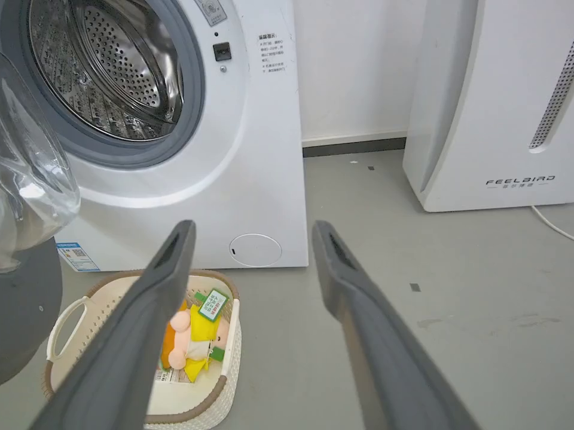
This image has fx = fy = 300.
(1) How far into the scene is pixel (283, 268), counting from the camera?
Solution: The depth is 70.8 cm.
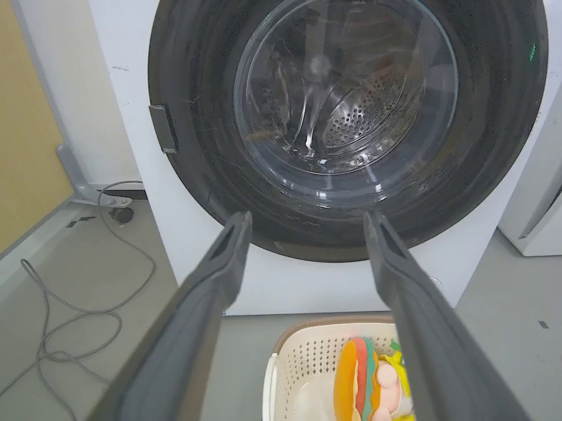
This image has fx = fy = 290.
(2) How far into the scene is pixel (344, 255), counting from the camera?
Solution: The depth is 48.0 cm.
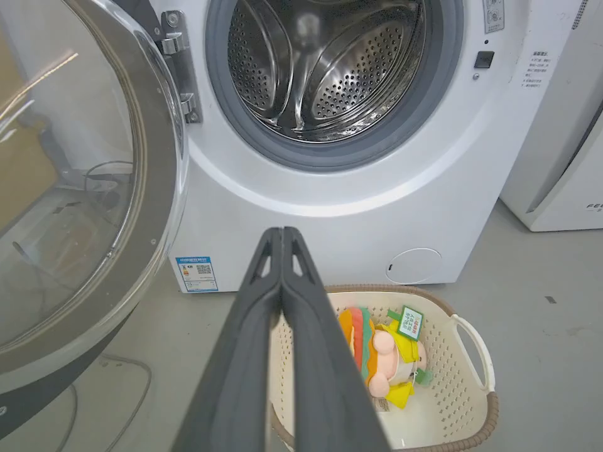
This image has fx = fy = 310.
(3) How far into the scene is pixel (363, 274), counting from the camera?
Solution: The depth is 65.3 cm.
